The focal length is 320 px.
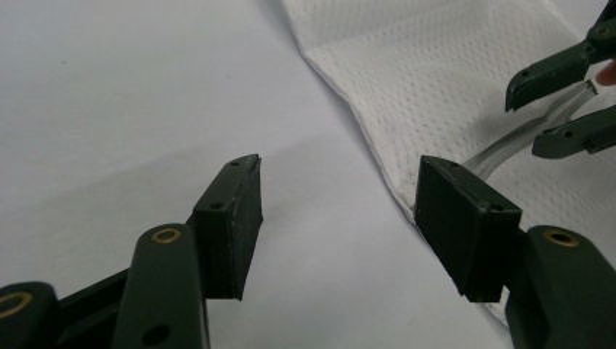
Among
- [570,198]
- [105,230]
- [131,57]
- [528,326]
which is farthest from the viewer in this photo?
[570,198]

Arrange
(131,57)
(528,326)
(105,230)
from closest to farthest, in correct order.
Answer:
(528,326) < (105,230) < (131,57)

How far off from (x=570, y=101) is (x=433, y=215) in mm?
237

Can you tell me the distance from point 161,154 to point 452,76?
0.183 m

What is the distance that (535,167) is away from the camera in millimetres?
202

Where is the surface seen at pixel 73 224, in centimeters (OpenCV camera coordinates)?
(-8.8, 1.9, 11.7)

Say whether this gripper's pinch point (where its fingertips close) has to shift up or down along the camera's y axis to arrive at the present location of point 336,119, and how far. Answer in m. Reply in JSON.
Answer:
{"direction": "up", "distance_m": 0.032}

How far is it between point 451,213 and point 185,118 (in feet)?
0.388

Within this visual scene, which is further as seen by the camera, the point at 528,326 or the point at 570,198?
the point at 570,198

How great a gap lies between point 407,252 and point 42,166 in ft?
0.529

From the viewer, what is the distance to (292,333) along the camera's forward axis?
0.416 ft

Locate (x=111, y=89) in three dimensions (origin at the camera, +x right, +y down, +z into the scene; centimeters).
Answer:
(-8.7, -3.8, 13.9)

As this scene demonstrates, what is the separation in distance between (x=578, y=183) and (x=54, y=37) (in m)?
0.311

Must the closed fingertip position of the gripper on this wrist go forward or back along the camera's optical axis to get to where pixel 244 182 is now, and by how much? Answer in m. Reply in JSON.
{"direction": "back", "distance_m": 0.025}

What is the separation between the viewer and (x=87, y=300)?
0.201 ft

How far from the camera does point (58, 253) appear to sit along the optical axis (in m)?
0.112

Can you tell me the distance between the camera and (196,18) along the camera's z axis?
0.545 feet

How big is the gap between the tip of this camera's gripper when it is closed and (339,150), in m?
0.056

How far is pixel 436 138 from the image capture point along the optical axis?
0.183 metres

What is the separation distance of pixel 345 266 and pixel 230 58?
119mm

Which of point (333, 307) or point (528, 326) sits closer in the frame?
point (528, 326)

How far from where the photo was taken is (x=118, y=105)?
5.41 inches

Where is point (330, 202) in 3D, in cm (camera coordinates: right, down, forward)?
(1.1, 1.4, 15.3)

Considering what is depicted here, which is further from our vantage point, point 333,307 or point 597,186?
point 597,186

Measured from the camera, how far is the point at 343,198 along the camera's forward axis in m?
0.156

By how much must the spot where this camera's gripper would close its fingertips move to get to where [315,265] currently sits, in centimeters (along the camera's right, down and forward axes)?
(-0.6, 3.8, 2.9)

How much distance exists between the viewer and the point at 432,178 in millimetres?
96
